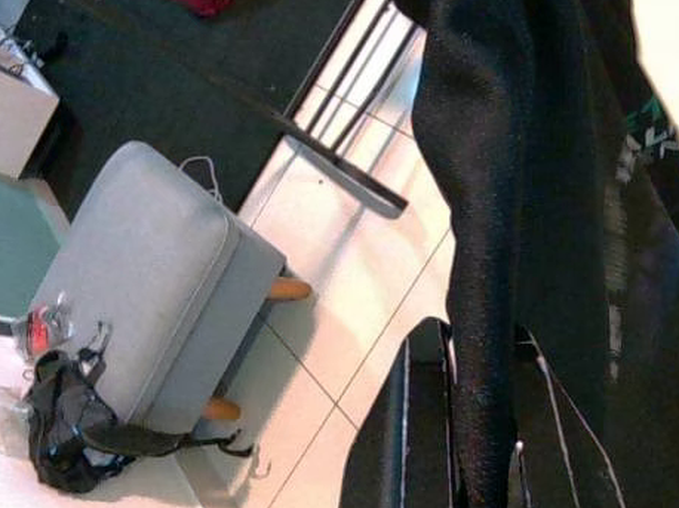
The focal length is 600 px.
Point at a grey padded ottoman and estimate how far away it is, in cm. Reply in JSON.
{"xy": [157, 301], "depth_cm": 106.2}
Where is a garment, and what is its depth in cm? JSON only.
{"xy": [504, 2], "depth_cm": 10.6}
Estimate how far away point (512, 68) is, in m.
0.10
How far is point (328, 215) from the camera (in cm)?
139.0
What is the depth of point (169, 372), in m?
1.11
